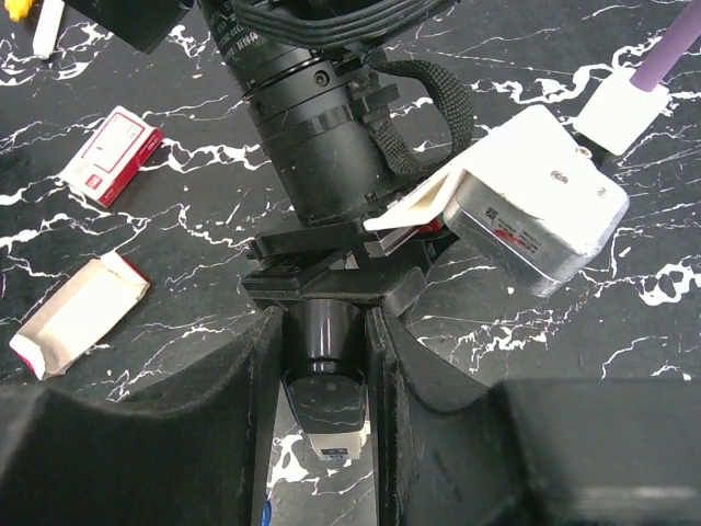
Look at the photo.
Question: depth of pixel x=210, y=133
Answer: 32.8 centimetres

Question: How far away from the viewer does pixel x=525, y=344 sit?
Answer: 28.6 centimetres

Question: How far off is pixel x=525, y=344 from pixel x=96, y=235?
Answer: 30.8 centimetres

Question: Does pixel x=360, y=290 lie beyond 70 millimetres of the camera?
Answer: yep

